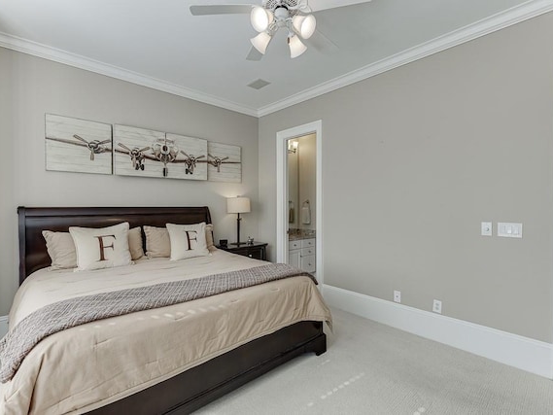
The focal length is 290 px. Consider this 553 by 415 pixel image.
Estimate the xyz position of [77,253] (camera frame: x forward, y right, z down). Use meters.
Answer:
(2.83, -1.89, 0.43)

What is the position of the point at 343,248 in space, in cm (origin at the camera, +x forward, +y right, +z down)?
(367, 85, 52)

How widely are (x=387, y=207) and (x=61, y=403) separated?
303 cm

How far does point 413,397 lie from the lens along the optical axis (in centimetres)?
199

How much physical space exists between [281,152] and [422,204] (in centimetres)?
229

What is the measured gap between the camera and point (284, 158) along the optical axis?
4.51m

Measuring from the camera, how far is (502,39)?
2418mm

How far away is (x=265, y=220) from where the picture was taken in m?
4.82

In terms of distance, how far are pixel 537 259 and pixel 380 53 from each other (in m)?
2.37

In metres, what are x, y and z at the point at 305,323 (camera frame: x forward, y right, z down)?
(2.51, 0.25, 1.00)

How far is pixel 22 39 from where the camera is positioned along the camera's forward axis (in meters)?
2.88

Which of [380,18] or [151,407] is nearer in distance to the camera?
[151,407]

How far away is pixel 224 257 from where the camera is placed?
3347 millimetres

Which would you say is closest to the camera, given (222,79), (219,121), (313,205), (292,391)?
(292,391)

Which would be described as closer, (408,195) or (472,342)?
(472,342)

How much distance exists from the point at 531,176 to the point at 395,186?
3.75 ft

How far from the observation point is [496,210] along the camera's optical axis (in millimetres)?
2457

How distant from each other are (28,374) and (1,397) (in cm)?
17

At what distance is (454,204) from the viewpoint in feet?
8.85

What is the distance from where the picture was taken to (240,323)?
2.03 m

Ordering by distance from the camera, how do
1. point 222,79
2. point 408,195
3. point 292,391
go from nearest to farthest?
1. point 292,391
2. point 408,195
3. point 222,79

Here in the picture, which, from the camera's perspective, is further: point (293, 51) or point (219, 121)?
point (219, 121)

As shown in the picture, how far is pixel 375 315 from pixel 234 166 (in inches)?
114
